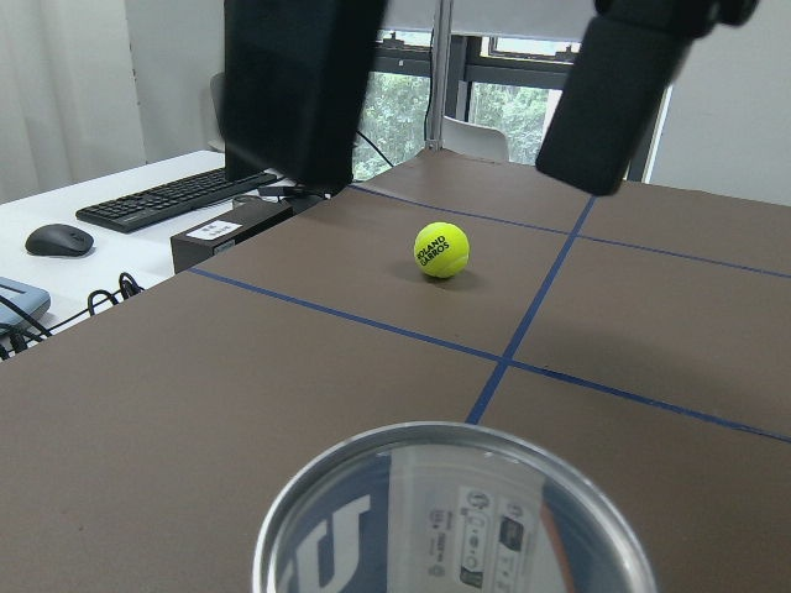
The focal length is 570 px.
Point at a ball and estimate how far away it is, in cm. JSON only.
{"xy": [440, 243], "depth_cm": 68.5}
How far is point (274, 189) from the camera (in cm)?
116.6
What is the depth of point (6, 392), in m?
0.474
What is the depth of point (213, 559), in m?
0.346
